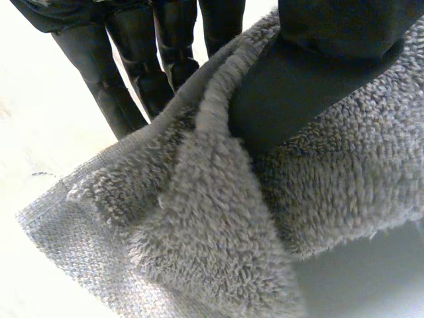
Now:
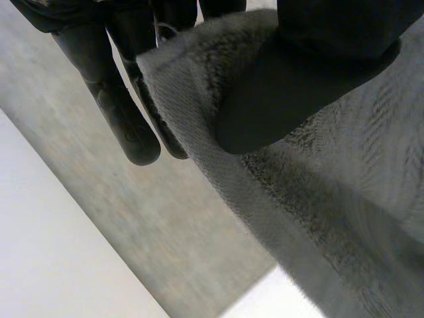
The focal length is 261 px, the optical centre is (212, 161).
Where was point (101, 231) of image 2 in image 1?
out of view
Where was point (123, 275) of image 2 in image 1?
out of view
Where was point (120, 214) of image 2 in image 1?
out of view
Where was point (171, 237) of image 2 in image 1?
out of view
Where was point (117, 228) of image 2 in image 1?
out of view
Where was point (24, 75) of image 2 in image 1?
out of view
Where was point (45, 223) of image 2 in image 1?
out of view
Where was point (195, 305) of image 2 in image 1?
out of view
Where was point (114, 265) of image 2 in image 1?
out of view
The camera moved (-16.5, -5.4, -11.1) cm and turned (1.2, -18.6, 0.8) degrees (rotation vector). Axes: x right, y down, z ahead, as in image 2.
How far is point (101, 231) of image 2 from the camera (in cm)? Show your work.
Same point in image 1: out of view, so can't triangulate
Estimated depth ≈ 68.4 cm
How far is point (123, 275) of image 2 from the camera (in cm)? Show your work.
Same point in image 1: out of view, so can't triangulate
Estimated depth ≈ 64.2 cm
